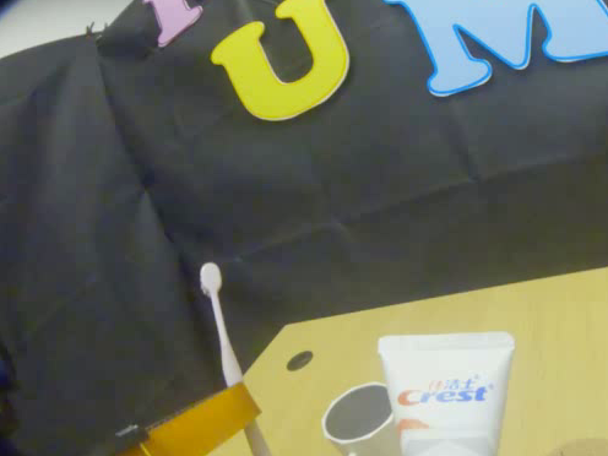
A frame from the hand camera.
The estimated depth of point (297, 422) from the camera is four hundred ninety-one millimetres.
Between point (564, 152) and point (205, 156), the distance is seven hundred eighty-eight millimetres.
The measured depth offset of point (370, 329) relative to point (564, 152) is one hundred forty-seven millimetres.
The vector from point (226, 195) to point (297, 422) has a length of six hundred thirty-eight millimetres.
